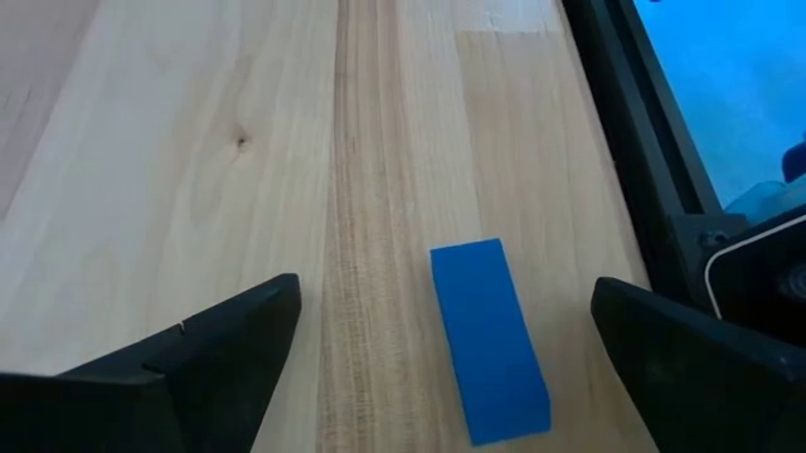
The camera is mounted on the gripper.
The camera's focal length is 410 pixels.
**Could you tell me the side and height adjustment to line the gripper up with the small blue eraser seen at x=499, y=378? A rough figure will do.**
13 millimetres to the right; 14 millimetres down

